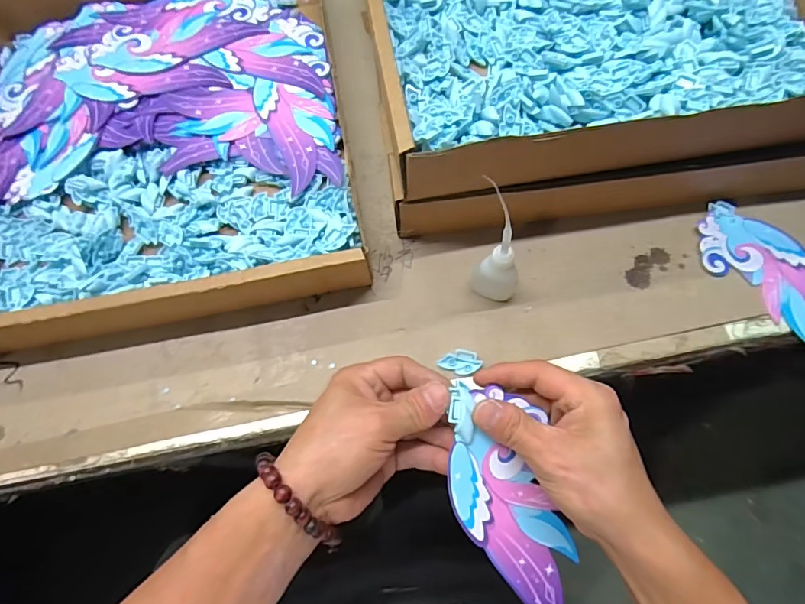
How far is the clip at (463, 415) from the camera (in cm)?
28.9
